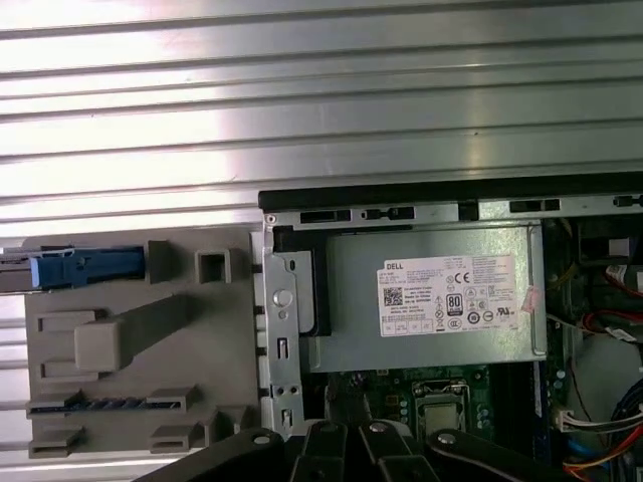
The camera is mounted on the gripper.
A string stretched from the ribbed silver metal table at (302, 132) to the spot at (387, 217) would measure 19.7 centimeters.
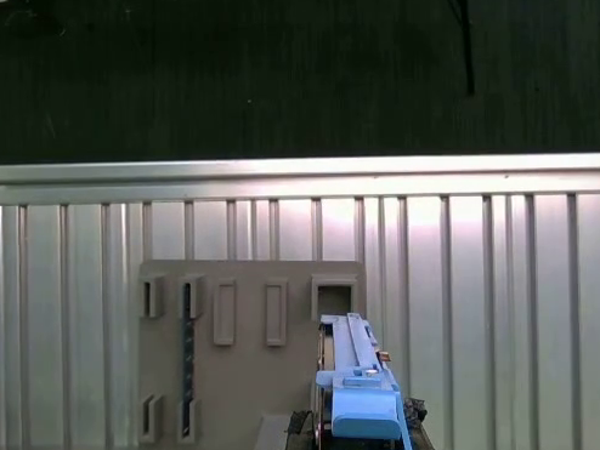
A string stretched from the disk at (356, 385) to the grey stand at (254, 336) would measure 30.9 centimeters.
